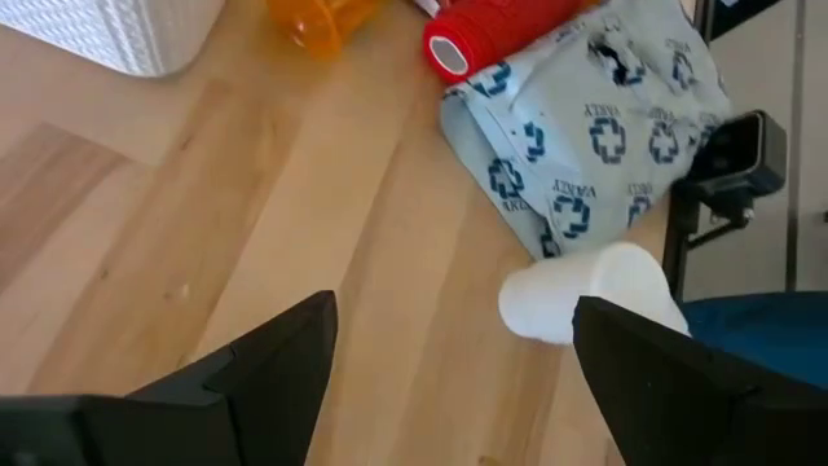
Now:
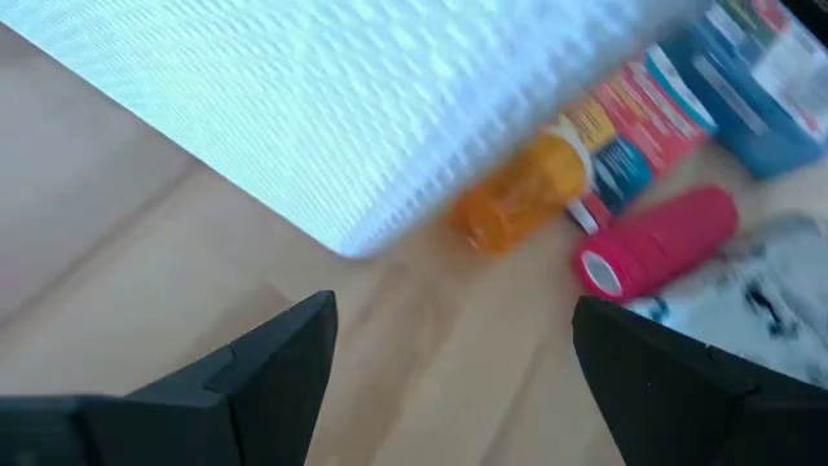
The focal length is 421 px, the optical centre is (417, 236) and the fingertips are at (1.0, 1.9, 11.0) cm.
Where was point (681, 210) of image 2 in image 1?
out of view
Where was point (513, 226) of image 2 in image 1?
[343, 18]
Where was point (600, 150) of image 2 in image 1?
out of view
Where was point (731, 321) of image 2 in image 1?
[577, 75]
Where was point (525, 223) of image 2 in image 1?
[359, 14]
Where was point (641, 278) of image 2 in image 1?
[484, 48]
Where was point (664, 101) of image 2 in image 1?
out of view
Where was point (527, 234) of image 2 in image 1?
[364, 26]
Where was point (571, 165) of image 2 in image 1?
out of view
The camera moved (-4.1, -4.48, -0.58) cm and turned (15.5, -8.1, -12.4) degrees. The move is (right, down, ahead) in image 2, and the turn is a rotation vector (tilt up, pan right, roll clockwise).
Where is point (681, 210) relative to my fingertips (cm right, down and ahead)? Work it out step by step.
Match in image 1: out of view, so can't triangulate
Estimated depth: about 24.2 cm
Right of the camera = (x - centre x) * depth / focal length = (681 - 417) * 24.2 / 421 = 15.2 cm
Down from the camera = (y - centre y) * depth / focal length = (210 - 236) * 24.2 / 421 = -1.5 cm
Offset = (right, down, depth) - fingertips = (15.2, -1.5, 24.2) - (1.0, 1.9, 11.0) = (14.2, -3.4, 13.2) cm
Would closing now pinch that exact spot? no
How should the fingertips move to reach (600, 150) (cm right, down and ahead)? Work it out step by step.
Match in image 1: out of view, so can't triangulate
Estimated depth: about 25.4 cm
Right of the camera: about 11.2 cm
Down from the camera: about -5.2 cm
Offset = (right, down, depth) - fingertips = (11.2, -5.2, 25.4) - (1.0, 1.9, 11.0) = (10.2, -7.1, 14.4) cm
Would closing now pinch that exact spot? no
